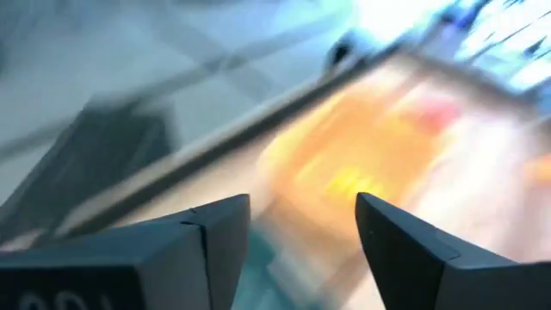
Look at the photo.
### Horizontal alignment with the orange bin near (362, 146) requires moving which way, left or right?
right

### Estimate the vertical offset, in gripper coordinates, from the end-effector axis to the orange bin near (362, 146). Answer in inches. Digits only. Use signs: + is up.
-2.8

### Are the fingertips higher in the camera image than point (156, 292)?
yes

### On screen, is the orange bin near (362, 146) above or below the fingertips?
above

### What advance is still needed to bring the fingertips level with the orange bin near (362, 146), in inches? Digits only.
11.8

